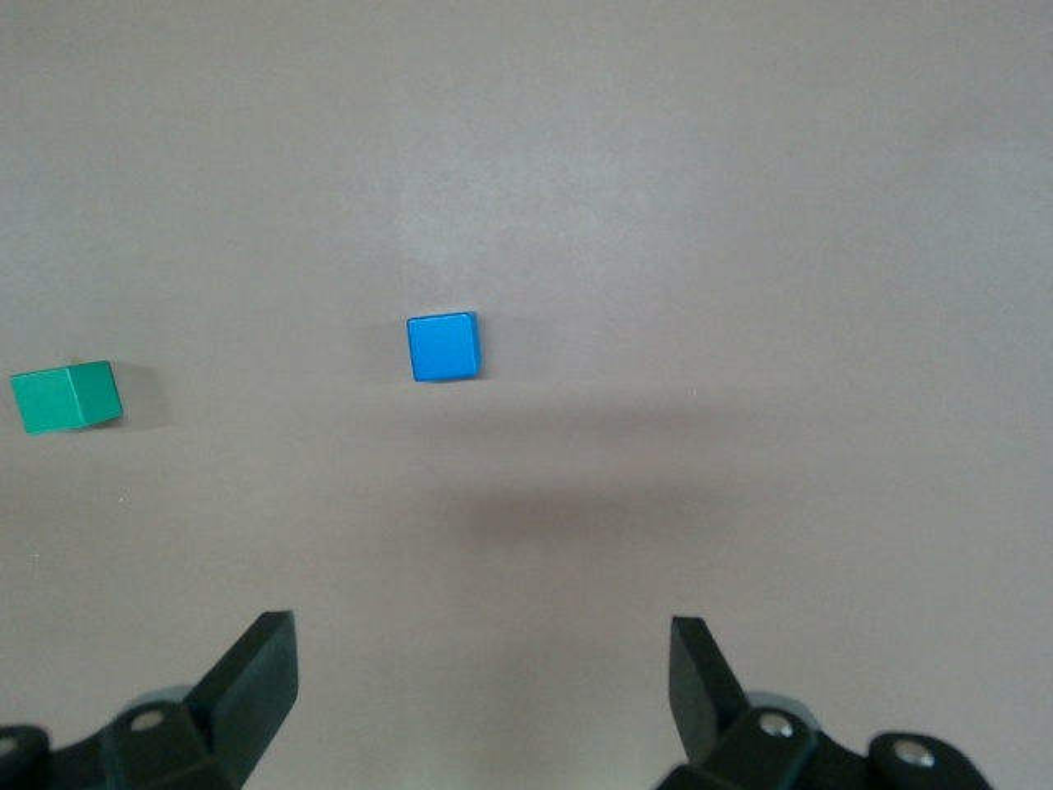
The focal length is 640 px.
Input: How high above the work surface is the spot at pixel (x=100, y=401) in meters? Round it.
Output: 0.02
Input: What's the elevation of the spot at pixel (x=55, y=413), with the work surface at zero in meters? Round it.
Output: 0.05
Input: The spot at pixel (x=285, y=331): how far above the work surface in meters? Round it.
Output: 0.00
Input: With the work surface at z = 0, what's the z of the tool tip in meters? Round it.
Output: 0.39
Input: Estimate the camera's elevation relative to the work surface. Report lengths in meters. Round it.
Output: 0.54
